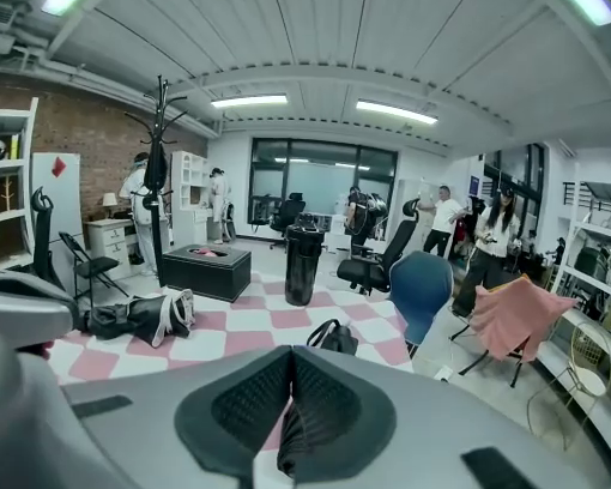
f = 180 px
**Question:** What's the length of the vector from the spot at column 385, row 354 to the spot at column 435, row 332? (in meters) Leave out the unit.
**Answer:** 1.87

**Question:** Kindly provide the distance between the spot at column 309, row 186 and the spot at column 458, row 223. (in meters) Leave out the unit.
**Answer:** 3.60

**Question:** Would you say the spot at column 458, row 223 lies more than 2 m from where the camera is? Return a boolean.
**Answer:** True

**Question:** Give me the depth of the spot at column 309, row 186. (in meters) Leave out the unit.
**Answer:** 4.21

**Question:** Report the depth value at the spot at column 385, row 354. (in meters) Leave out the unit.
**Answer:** 0.29

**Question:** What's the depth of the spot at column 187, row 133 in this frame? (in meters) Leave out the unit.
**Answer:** 3.19

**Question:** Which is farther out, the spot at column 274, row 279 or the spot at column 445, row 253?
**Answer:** spot at column 445, row 253

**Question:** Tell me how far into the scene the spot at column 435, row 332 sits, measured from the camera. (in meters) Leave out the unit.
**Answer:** 1.54

